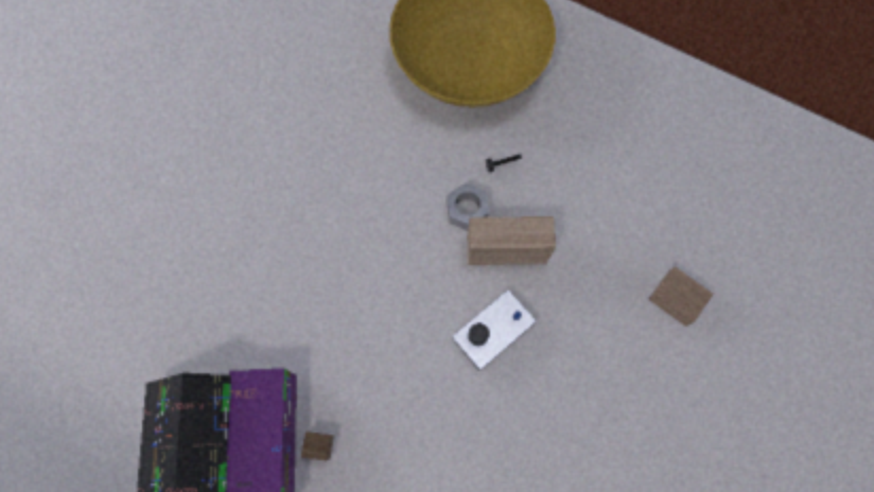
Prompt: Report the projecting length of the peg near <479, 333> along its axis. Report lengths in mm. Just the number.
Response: 12

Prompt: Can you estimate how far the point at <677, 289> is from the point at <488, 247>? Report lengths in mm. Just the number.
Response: 183

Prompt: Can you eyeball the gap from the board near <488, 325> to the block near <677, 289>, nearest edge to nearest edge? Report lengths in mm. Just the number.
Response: 113

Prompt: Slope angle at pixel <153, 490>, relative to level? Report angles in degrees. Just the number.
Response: 45

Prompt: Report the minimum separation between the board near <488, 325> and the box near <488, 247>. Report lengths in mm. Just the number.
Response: 29

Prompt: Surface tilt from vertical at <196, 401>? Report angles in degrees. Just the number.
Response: 45

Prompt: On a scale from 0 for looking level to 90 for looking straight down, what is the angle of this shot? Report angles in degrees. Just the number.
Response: 71

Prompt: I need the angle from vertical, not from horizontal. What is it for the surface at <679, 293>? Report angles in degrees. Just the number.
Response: 89

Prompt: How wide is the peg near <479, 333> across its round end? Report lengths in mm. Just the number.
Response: 20

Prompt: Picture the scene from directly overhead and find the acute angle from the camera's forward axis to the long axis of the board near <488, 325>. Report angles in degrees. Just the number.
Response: 50

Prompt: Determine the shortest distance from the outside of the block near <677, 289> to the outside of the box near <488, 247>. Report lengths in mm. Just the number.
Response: 102

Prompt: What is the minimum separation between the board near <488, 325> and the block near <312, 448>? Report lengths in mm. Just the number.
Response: 137

